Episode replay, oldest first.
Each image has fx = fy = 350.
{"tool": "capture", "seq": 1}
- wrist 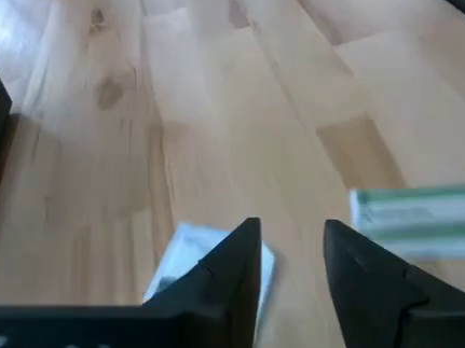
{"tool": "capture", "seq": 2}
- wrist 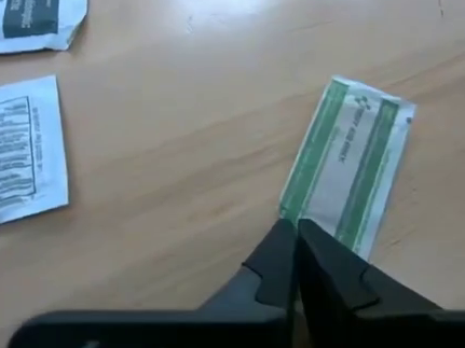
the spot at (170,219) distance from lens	98 millimeters
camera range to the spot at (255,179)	105 millimeters
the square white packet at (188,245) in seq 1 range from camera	156 millimeters
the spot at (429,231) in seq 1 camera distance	133 millimeters
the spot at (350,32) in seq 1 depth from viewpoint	244 millimeters
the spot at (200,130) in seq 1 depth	207 millimeters
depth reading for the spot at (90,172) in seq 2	109 millimeters
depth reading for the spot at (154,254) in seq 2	93 millimeters
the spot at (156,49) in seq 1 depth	286 millimeters
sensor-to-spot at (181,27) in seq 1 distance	305 millimeters
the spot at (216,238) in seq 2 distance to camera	95 millimeters
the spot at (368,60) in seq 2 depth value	126 millimeters
